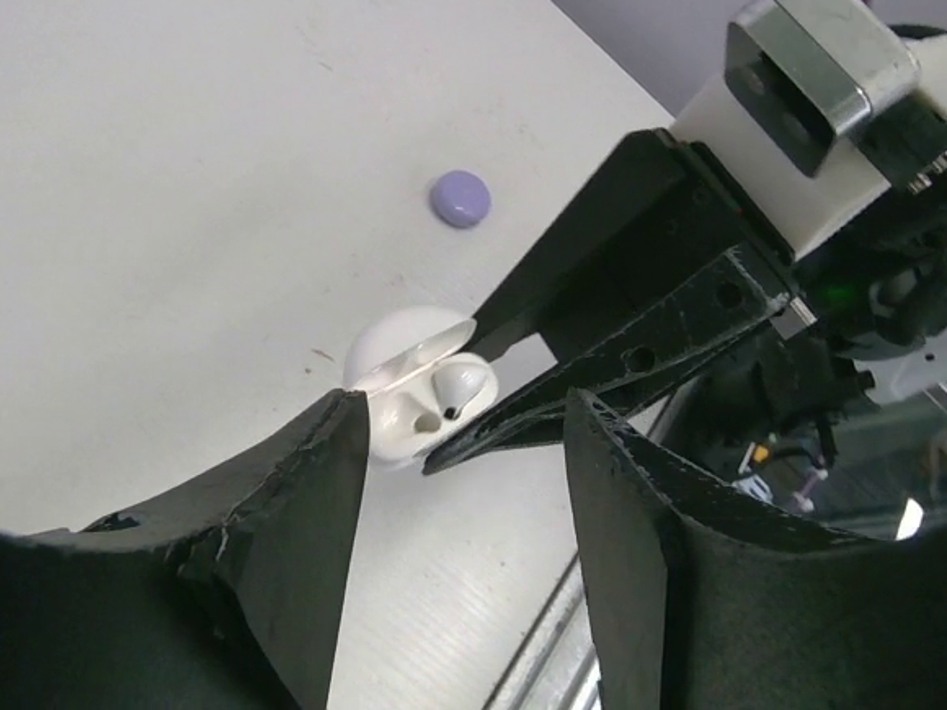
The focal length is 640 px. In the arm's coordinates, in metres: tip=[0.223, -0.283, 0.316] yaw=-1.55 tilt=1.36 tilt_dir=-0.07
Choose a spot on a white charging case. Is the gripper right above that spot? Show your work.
White charging case: at (394, 359)
Where the gripper would land: (405, 450)
Offset right in the image ~ -0.009 m
Offset up in the image ~ 0.021 m
Image right, in the arm's axes = (cos(yaw), sin(yaw)) = (cos(-1.55), sin(-1.55)) = (0.021, -1.000)
Image up, in the arm's axes = (-sin(yaw), cos(yaw)) = (1.000, 0.021)
Move = offset right * image right + offset up * image up = -0.009 * (0.021, -1.000) + 0.021 * (1.000, 0.021) = (0.021, 0.009) m
Target = tip + move = (0.223, -0.283) + (0.021, 0.009) = (0.244, -0.274) m
Length of the move = sqrt(0.021**2 + 0.009**2) = 0.023 m
Lined up (within 0.02 m)? 0.023 >= 0.02, so no
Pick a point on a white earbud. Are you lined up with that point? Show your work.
White earbud: at (459, 382)
Where the gripper would land: (405, 450)
Offset right in the image ~ 0.014 m
Offset up in the image ~ 0.021 m
Image right, in the arm's axes = (cos(yaw), sin(yaw)) = (cos(-1.55), sin(-1.55)) = (0.021, -1.000)
Image up, in the arm's axes = (-sin(yaw), cos(yaw)) = (1.000, 0.021)
Move = offset right * image right + offset up * image up = 0.014 * (0.021, -1.000) + 0.021 * (1.000, 0.021) = (0.021, -0.014) m
Target = tip + move = (0.223, -0.283) + (0.021, -0.014) = (0.244, -0.297) m
Length of the move = sqrt(0.021**2 + (-0.014)**2) = 0.025 m
Lined up (within 0.02 m)? 0.025 >= 0.02, so no
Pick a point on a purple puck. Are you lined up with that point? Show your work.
Purple puck: at (459, 196)
Where the gripper would land: (405, 450)
Offset right in the image ~ 0.100 m
Offset up in the image ~ 0.280 m
Image right, in the arm's axes = (cos(yaw), sin(yaw)) = (cos(-1.55), sin(-1.55)) = (0.021, -1.000)
Image up, in the arm's axes = (-sin(yaw), cos(yaw)) = (1.000, 0.021)
Move = offset right * image right + offset up * image up = 0.100 * (0.021, -1.000) + 0.280 * (1.000, 0.021) = (0.282, -0.094) m
Target = tip + move = (0.223, -0.283) + (0.282, -0.094) = (0.505, -0.377) m
Length of the move = sqrt(0.282**2 + (-0.094)**2) = 0.297 m
Lined up (within 0.02 m)? 0.297 >= 0.02, so no
